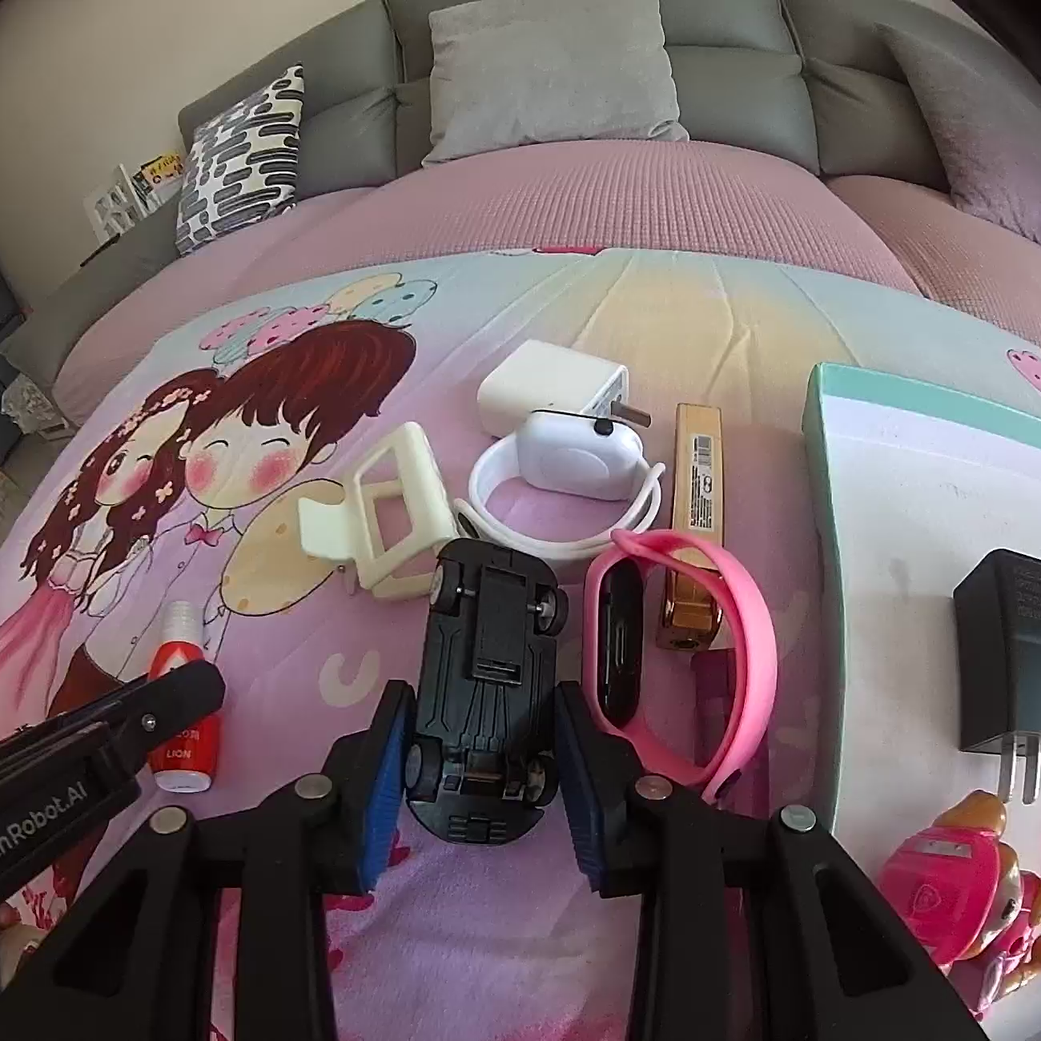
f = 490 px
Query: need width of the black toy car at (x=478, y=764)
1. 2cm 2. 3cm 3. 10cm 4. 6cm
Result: 2.
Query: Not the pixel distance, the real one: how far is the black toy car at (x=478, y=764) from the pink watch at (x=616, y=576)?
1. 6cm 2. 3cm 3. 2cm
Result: 1.
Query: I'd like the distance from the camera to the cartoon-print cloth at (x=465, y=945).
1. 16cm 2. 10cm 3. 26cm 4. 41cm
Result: 2.
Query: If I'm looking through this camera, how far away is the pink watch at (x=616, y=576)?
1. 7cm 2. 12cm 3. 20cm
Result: 2.
